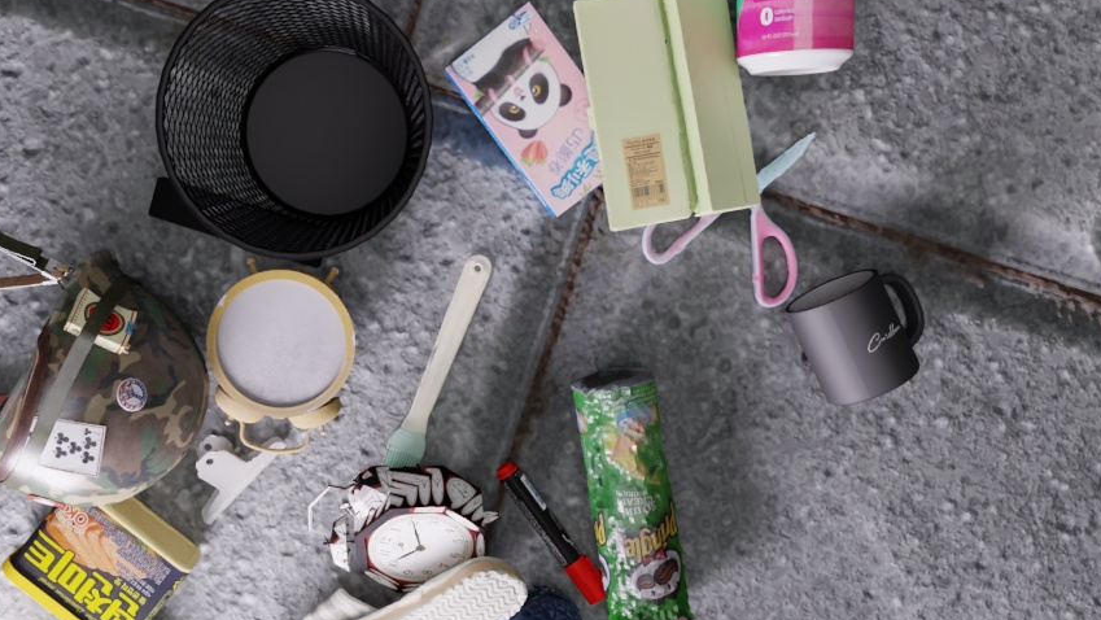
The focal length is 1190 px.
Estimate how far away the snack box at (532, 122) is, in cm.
97.4
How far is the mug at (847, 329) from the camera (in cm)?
98.2
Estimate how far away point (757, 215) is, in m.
0.987
